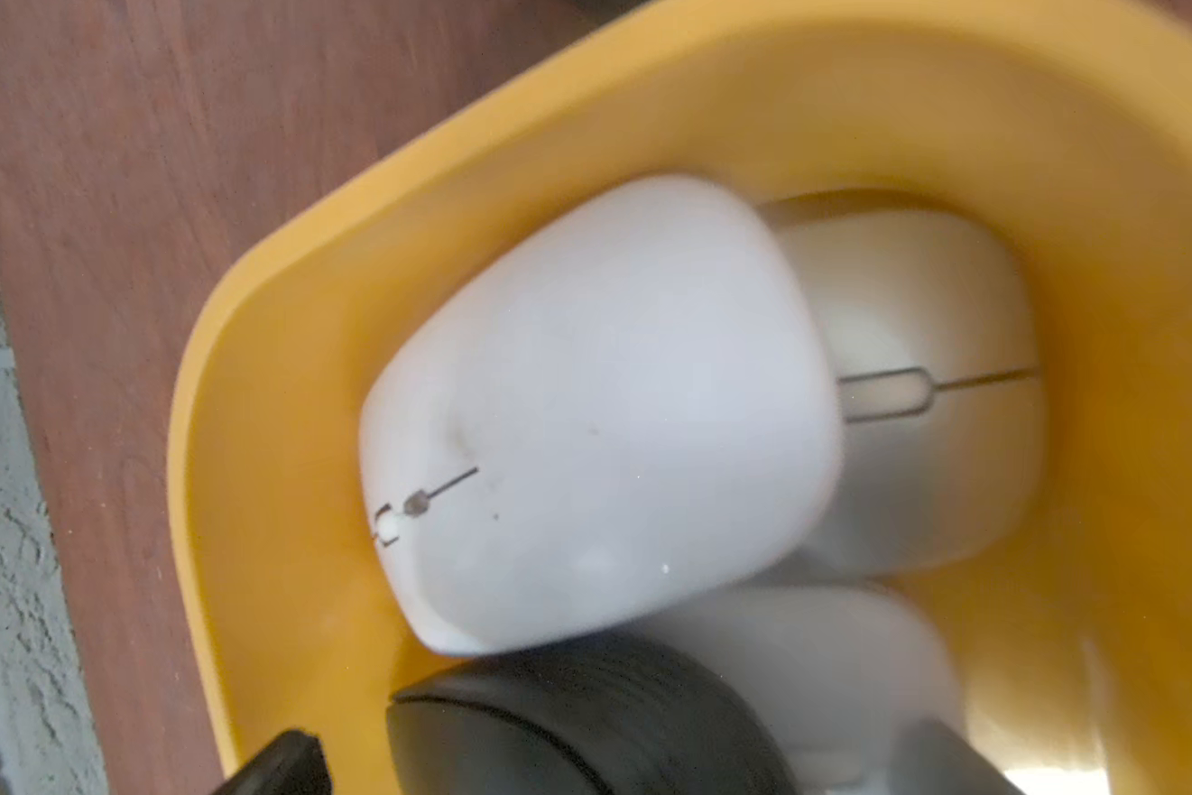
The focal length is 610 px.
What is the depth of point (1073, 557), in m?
0.103
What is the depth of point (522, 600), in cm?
9.8
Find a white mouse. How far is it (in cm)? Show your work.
Location: (910, 281)
Edge pixels: (909, 567), (912, 209)
Span in the image = √((912 − 909)² + (567 − 209)²) = 358 px
Actual span ≈ 5.5 cm
Depth = focal length × actual span ÷ span in the image = 610 × 5.5 ÷ 358 = 9.4 cm
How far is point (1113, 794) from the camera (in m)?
0.105
